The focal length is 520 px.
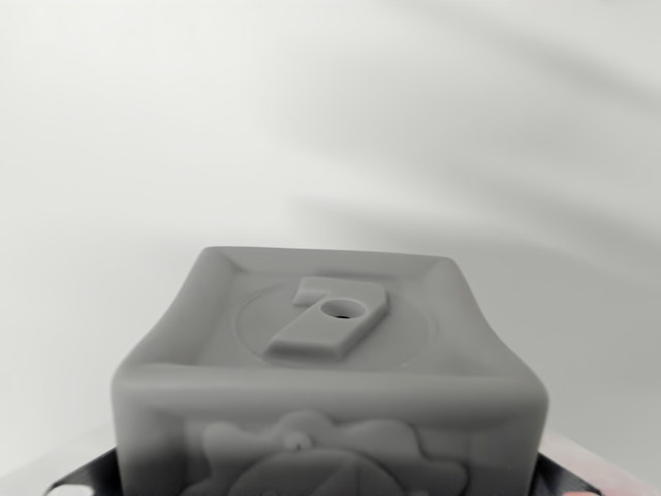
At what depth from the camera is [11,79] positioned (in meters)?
0.173

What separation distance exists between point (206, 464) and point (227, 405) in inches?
0.42

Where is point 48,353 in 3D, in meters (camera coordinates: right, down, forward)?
(-0.111, 0.040, 0.202)

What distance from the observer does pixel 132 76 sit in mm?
173

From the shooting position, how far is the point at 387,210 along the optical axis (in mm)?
186

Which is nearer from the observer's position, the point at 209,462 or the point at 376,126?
the point at 209,462

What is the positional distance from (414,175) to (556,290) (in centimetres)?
6.9

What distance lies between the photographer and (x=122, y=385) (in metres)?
0.070

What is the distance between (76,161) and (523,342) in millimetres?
174

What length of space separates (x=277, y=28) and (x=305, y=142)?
0.120 ft

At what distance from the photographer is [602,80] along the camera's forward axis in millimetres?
174

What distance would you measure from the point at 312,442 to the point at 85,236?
15.0 cm

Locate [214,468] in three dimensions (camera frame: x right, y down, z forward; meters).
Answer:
(-0.017, 0.031, 0.074)

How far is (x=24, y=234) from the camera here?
7.42 inches

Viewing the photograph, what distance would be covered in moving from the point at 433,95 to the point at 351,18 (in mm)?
36

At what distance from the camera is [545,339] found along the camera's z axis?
200mm

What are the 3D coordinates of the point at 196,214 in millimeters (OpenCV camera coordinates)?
(-50, -13, 186)

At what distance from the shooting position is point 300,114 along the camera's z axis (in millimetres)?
177

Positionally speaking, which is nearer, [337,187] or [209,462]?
[209,462]

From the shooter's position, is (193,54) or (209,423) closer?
(209,423)

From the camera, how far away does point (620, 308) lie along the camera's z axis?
197mm
